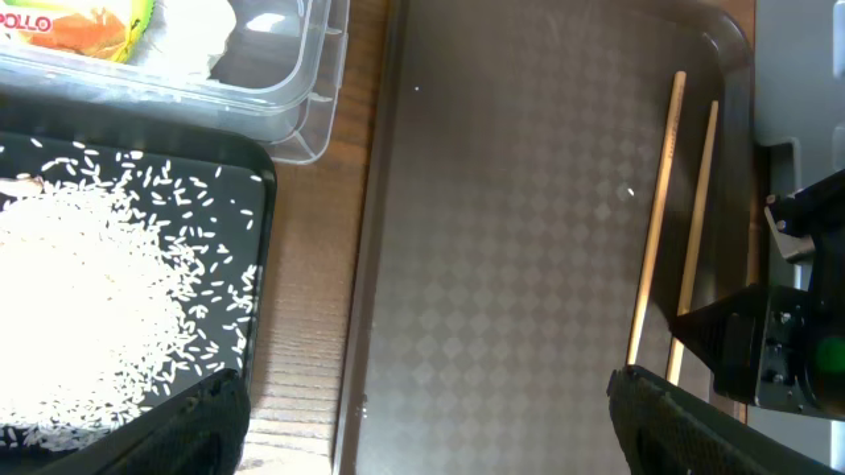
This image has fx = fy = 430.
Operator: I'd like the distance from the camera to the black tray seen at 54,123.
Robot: 22.8 centimetres or so.
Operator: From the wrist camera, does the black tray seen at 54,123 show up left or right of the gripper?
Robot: From what I can see, left.
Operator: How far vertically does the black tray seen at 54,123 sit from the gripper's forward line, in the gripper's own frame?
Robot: I'd say 2.7 centimetres up.
